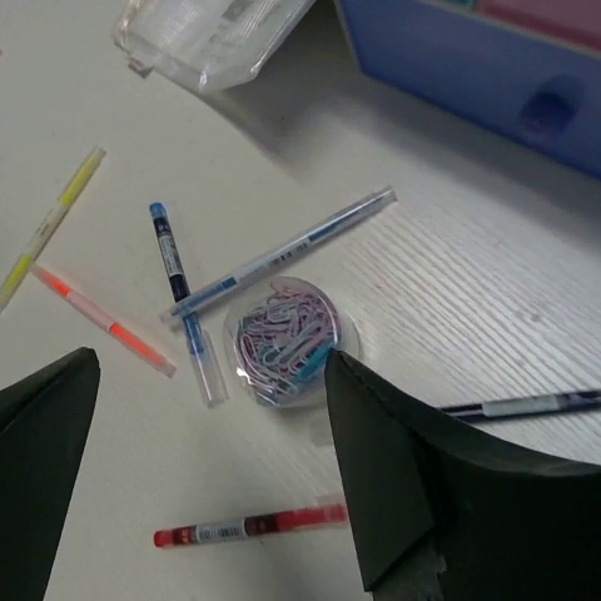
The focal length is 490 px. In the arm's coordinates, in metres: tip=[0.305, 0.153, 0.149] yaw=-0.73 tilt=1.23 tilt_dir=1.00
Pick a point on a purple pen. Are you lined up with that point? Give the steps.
Purple pen: pixel (537, 403)
Going straight down, the gripper lands at: (297, 399)
Offset right in the picture ≈ 0.102 m
Offset up in the picture ≈ -0.004 m
Picture right, in the arm's axes = (cos(yaw), sin(yaw)) = (cos(-0.73), sin(-0.73)) = (0.745, -0.667)
Picture up, in the arm's axes = (-sin(yaw), cos(yaw)) = (0.667, 0.745)
Move = offset right · picture right + offset up · picture up = 0.102 · (0.745, -0.667) + (-0.004) · (0.667, 0.745) = (0.073, -0.071) m
Goal = tip + move = (0.305, 0.153) + (0.073, -0.071) = (0.378, 0.082) m
Length of the move = √(0.073² + (-0.071)²) = 0.102 m
Lined up (within 0.02 m)? 0.102 ≥ 0.02, so no
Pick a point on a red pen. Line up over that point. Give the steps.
Red pen: pixel (251, 526)
Going straight down, the gripper lands at: (297, 399)
Offset right in the picture ≈ -0.037 m
Offset up in the picture ≈ -0.061 m
Picture right, in the arm's axes = (cos(yaw), sin(yaw)) = (cos(-0.73), sin(-0.73)) = (0.745, -0.667)
Picture up, in the arm's axes = (-sin(yaw), cos(yaw)) = (0.667, 0.745)
Move = offset right · picture right + offset up · picture up = -0.037 · (0.745, -0.667) + (-0.061) · (0.667, 0.745) = (-0.068, -0.021) m
Goal = tip + move = (0.305, 0.153) + (-0.068, -0.021) = (0.237, 0.132) m
Length of the move = √((-0.068)² + (-0.021)²) = 0.071 m
Lined up before the move (within 0.02 m)? 0.071 ≥ 0.02, so no
